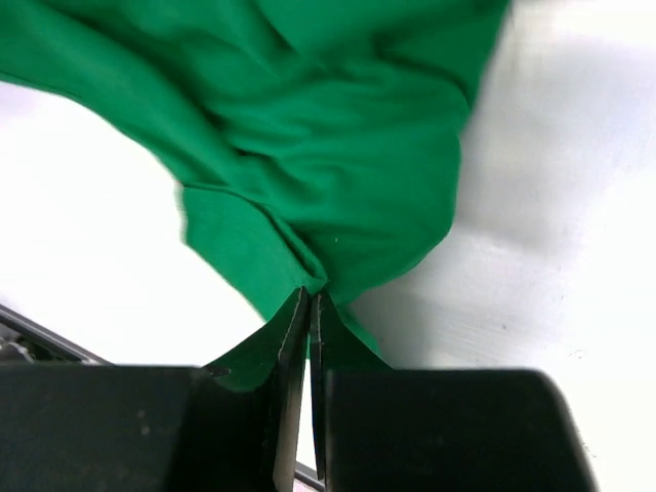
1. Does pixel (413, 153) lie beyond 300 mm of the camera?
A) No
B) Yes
A
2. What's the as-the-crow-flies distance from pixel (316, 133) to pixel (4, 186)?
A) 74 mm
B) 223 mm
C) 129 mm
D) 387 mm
D
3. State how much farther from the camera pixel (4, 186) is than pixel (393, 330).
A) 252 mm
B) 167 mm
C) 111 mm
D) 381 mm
B
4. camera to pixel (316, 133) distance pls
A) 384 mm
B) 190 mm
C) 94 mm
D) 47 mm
B
